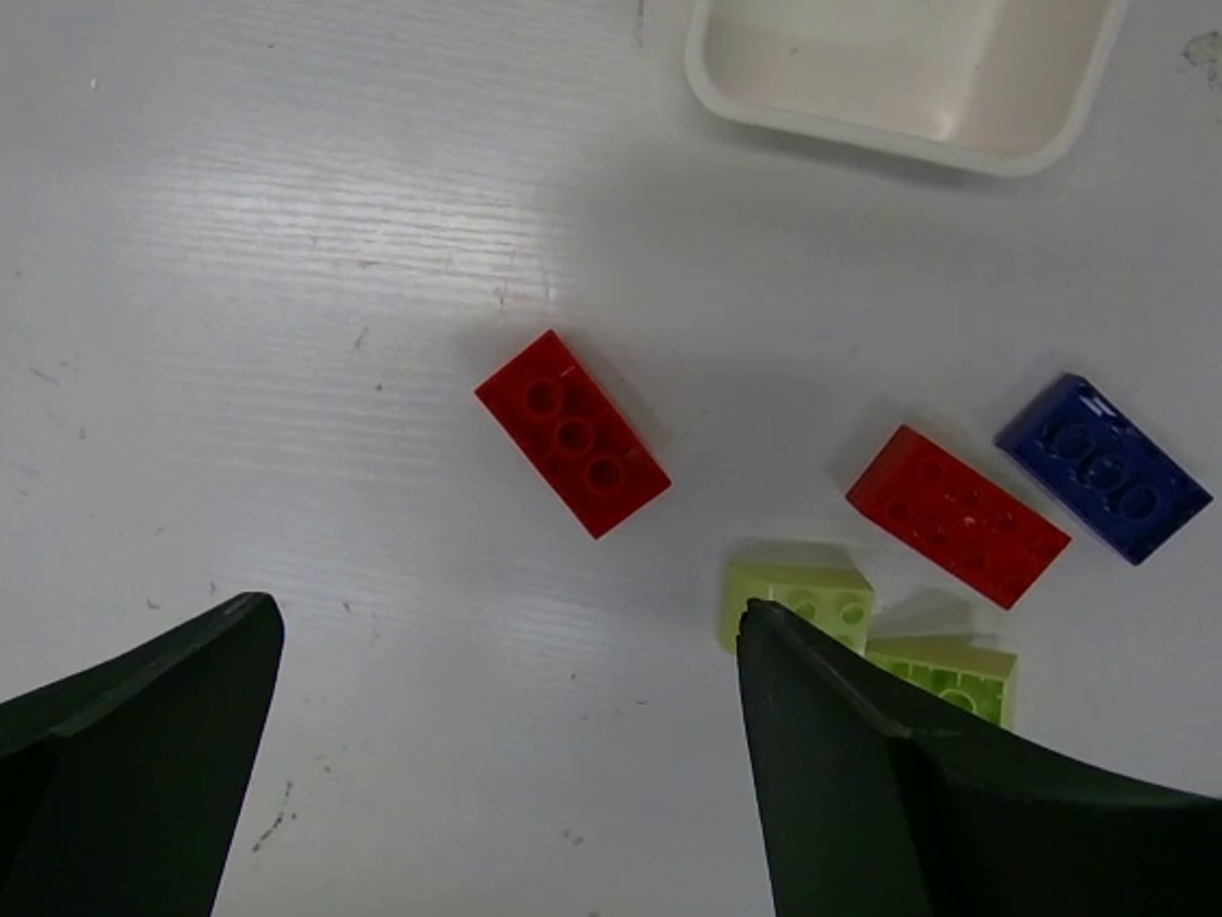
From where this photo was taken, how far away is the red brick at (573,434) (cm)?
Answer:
27.4
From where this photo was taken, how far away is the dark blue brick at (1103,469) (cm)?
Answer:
27.7
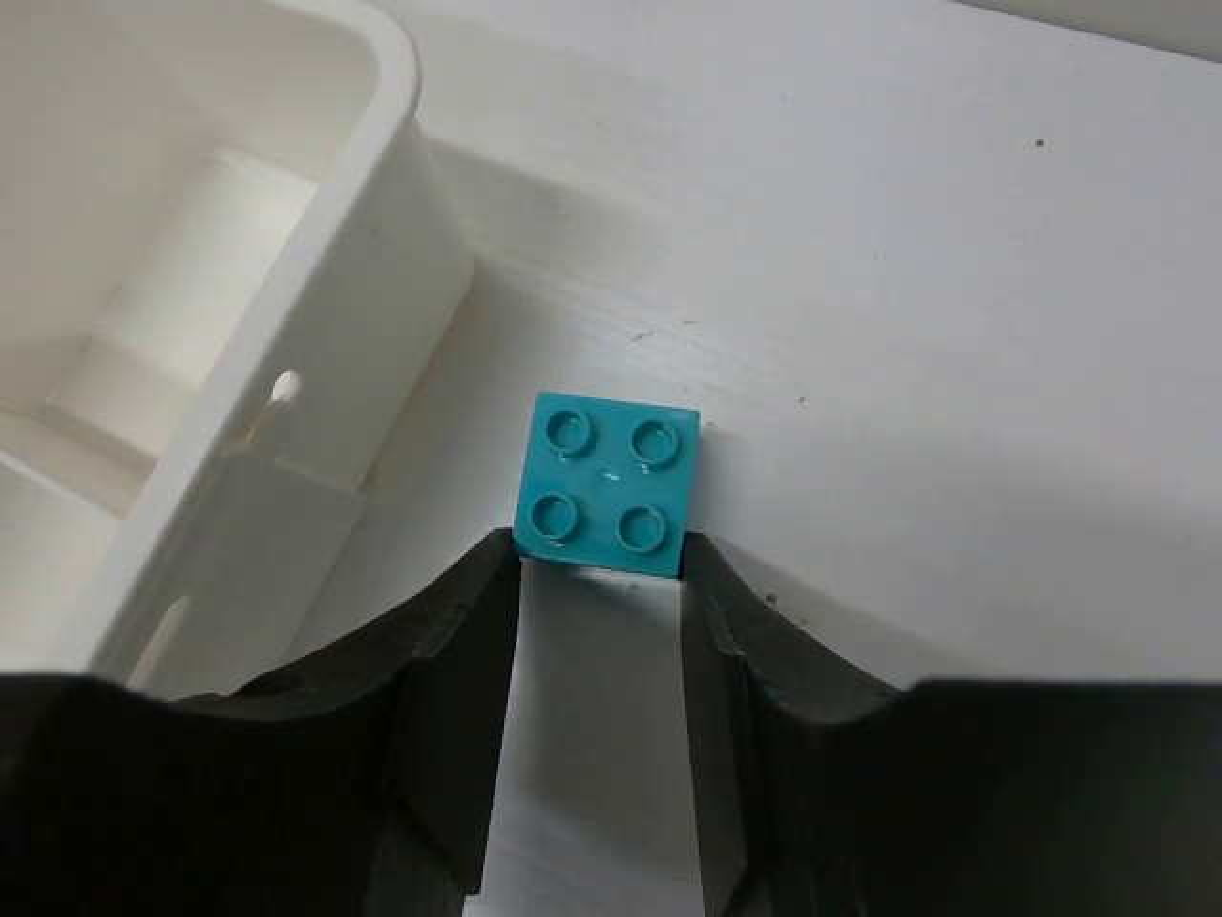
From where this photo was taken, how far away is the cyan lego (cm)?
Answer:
13.5
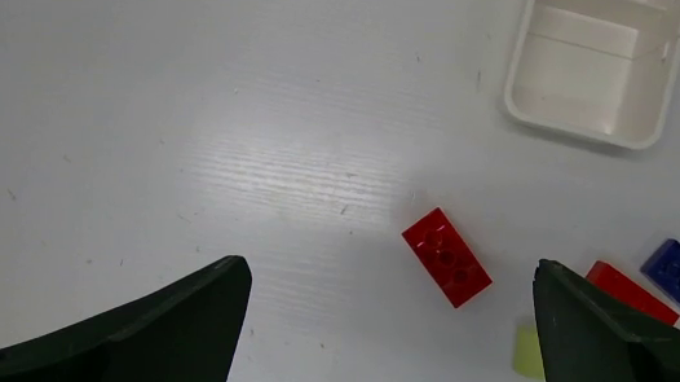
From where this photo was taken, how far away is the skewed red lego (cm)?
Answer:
34.6
